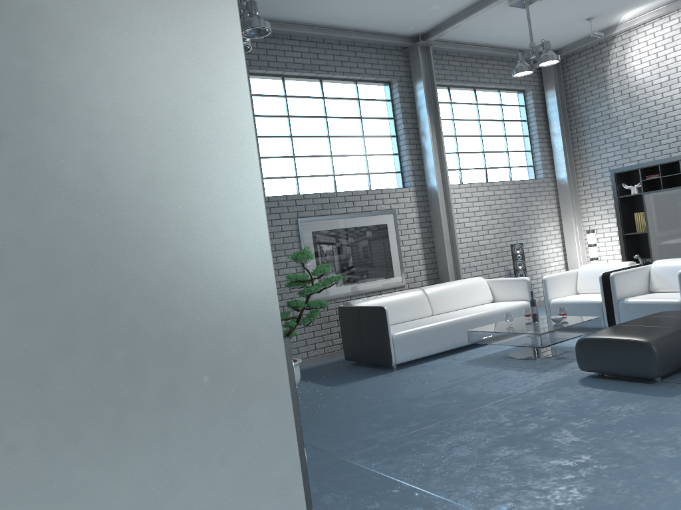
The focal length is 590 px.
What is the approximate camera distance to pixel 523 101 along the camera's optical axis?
9.66m

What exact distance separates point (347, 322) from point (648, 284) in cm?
330

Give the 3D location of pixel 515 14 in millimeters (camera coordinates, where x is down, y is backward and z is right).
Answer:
(-3106, -7619, 2255)

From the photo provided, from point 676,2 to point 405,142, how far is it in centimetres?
403

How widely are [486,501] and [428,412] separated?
155 centimetres

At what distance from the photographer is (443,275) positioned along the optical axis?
7.93m

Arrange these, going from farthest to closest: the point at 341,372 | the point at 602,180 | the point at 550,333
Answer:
1. the point at 602,180
2. the point at 341,372
3. the point at 550,333

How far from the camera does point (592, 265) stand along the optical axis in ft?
23.3

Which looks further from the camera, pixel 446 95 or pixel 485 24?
pixel 446 95

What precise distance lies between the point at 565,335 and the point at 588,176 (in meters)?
4.88

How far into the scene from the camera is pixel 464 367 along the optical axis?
18.5 ft

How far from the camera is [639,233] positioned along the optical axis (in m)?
8.23

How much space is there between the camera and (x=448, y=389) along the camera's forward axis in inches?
193

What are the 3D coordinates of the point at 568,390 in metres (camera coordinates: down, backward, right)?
(1.01, -4.38, 1.69)

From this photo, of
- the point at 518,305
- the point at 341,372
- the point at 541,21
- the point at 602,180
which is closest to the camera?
the point at 341,372

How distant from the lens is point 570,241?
945 centimetres

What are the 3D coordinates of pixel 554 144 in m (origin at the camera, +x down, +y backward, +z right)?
(-1.78, -9.49, 3.45)

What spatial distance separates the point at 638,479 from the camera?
2761mm

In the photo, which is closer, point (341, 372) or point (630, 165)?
point (341, 372)

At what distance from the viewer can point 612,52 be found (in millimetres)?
8861

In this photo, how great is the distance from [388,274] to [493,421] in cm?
386

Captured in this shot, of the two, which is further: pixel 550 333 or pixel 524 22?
pixel 524 22

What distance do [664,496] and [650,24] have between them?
7824 millimetres
